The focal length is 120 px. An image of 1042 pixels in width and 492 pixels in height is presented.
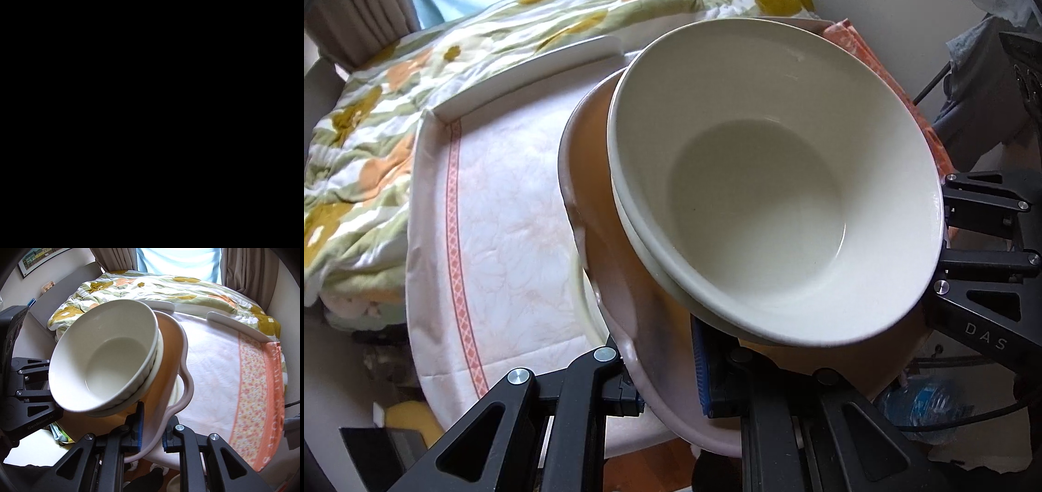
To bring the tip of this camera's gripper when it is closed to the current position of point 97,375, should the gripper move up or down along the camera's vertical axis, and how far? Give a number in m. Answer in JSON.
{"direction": "up", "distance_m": 0.037}

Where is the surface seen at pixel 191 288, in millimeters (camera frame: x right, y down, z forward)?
(338, -714, 702)

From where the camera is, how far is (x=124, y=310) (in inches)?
4.26

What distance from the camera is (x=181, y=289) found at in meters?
0.716

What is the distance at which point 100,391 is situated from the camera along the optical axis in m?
0.120

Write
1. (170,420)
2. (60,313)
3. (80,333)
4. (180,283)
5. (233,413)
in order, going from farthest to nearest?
(180,283), (60,313), (233,413), (80,333), (170,420)

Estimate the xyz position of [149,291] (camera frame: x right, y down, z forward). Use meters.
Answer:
(-0.007, -0.677, 0.740)

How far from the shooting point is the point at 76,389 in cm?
10.7

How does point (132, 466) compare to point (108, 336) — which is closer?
point (108, 336)

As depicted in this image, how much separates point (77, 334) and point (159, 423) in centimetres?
13.6

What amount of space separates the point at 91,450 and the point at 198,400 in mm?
210

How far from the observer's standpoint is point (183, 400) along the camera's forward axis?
0.250 feet

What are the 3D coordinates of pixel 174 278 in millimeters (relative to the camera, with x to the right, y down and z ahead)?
(223, -927, 783)

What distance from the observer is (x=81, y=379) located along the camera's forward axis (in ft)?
0.407

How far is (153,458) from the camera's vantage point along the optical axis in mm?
181

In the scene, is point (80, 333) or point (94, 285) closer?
point (80, 333)

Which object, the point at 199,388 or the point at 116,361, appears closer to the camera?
the point at 116,361

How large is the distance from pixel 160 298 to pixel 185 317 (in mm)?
515

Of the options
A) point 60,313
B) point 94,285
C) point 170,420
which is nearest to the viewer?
point 170,420

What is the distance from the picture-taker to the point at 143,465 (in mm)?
642

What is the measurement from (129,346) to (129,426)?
85mm

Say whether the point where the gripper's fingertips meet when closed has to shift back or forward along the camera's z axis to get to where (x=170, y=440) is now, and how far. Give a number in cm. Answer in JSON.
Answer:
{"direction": "back", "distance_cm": 6.0}

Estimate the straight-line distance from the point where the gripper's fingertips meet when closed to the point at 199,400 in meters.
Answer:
0.132

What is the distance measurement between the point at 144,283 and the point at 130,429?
1123 millimetres

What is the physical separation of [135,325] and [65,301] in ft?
4.224

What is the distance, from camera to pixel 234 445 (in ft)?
0.526

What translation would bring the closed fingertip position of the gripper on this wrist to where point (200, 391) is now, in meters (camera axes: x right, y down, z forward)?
(0.102, -0.004, 0.094)
